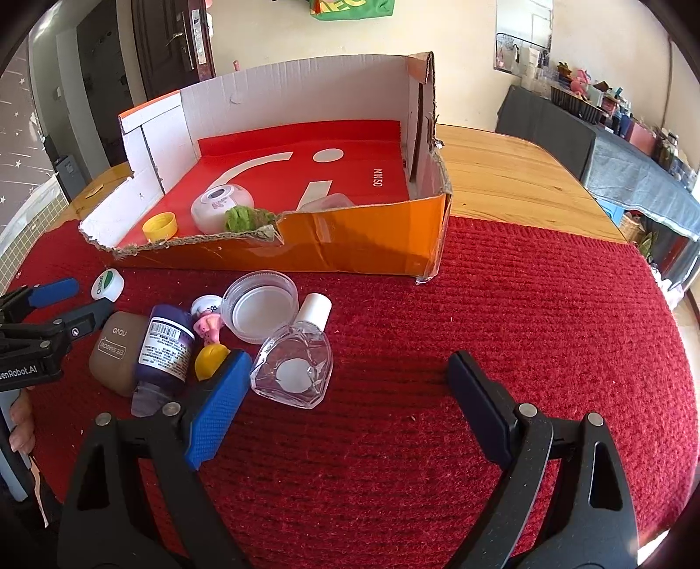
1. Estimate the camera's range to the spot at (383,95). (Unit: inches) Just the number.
9.3
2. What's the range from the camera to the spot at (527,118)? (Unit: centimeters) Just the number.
75.1
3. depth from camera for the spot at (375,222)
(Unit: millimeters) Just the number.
109
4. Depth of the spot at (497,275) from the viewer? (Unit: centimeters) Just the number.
14.7
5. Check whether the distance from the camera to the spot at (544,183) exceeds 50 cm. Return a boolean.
false
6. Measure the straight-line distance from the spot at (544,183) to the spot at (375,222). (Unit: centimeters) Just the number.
27.4
